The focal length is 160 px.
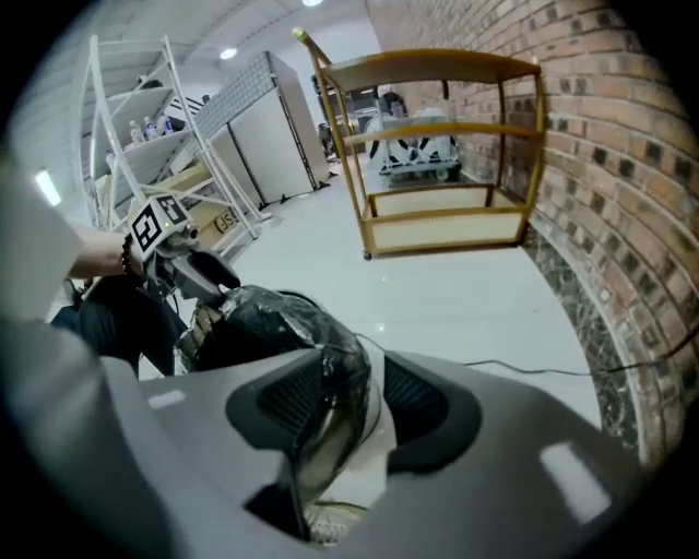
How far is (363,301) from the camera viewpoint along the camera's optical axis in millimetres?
557

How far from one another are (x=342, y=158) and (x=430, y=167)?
3.393 feet

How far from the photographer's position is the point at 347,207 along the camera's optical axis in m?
1.24

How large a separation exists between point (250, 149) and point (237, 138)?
10.65 inches

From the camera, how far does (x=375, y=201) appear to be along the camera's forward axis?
0.79 meters

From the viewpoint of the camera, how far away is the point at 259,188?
2065 mm

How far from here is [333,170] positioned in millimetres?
2763

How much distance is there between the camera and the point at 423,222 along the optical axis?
542 millimetres

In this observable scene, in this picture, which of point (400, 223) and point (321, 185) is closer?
point (400, 223)

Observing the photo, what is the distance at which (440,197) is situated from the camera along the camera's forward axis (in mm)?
712

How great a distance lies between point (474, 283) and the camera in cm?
48.1

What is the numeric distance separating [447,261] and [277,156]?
2.19 metres

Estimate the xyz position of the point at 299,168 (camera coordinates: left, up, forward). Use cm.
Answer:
(63.7, 125.6, 176.5)

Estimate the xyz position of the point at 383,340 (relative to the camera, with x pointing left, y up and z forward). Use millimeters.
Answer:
(-89, -192, 438)

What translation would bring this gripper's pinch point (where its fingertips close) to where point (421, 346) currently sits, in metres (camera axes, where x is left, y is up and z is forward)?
(-0.189, -0.145, 0.288)

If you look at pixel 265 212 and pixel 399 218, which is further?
pixel 265 212

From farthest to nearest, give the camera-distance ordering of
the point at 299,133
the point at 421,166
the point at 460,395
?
1. the point at 299,133
2. the point at 421,166
3. the point at 460,395

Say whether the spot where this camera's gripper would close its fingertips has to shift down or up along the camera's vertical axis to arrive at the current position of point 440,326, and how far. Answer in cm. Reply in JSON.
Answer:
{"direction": "down", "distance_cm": 10.2}

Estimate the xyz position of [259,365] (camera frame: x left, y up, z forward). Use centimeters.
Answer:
(4.9, -4.9, 7.3)

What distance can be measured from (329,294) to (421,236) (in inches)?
16.14

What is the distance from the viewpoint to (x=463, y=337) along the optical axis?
374 mm

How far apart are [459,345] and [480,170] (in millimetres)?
1035

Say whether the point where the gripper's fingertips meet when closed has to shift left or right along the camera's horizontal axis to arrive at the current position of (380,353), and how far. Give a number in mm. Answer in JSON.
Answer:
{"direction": "right", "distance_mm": 84}

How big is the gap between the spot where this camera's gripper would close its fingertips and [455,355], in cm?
39.6

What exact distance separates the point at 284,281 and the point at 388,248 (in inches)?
19.79

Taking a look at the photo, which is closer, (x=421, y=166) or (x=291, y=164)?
(x=421, y=166)

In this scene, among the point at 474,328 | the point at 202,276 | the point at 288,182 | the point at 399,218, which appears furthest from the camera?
the point at 288,182
